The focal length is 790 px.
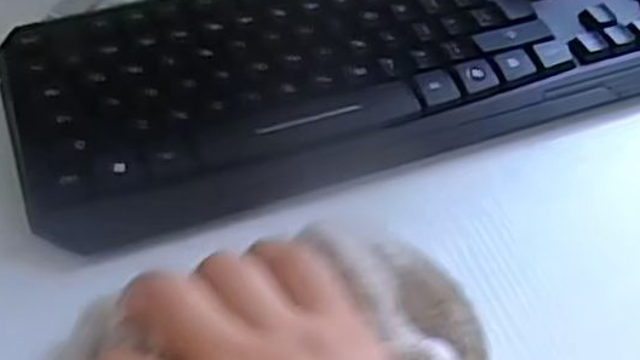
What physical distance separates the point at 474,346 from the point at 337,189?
0.377 feet

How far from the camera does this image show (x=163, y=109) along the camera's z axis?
39.3cm

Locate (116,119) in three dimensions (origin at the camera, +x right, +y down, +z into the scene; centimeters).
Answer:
(-9.8, -2.9, 38.9)

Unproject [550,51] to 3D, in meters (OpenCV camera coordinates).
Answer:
(0.127, -0.070, 0.426)

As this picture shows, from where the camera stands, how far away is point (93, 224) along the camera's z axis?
1.209 ft

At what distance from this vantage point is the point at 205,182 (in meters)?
0.381

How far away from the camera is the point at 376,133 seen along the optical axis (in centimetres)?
40.2

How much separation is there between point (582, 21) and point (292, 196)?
0.200 meters

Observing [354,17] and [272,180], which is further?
[354,17]

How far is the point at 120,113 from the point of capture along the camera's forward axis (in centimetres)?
39.2

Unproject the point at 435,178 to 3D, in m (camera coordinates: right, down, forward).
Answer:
(0.059, -0.001, 0.403)

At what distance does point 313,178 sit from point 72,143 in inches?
4.54

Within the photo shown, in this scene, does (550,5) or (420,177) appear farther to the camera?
(550,5)

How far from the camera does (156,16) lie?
435 millimetres

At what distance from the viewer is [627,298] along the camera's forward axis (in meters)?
0.394

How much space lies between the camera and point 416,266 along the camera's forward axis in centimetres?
31.8

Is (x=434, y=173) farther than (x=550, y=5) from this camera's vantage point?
No

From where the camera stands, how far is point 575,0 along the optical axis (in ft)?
1.493

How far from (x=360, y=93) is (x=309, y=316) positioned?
0.518 ft

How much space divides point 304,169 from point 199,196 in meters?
0.053

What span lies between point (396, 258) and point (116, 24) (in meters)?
0.214
